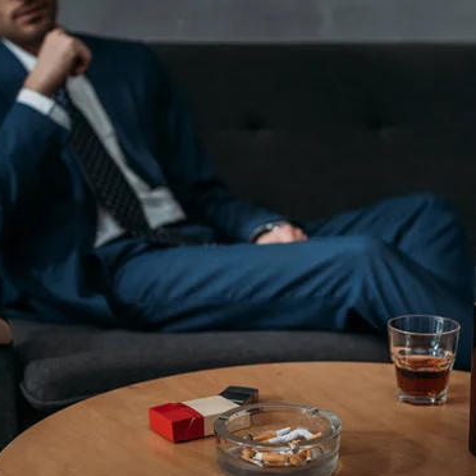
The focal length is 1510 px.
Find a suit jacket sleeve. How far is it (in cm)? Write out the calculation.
Pixel: (196, 166)
Edge pixels: (145, 46), (239, 238)
Span in the image = sqrt((239 - 145)^2 + (238 - 46)^2) = 214 px
Real span ≈ 38.4 cm
Distance = focal length * real span / span in the image = 1510 * 38.4 / 214 = 271.0 cm
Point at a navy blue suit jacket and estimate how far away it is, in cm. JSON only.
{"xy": [44, 178], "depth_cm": 244.5}
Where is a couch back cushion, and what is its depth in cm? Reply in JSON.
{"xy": [353, 123], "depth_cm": 283.6}
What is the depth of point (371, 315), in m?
2.340
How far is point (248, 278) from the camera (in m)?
2.380
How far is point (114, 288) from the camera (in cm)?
246.6
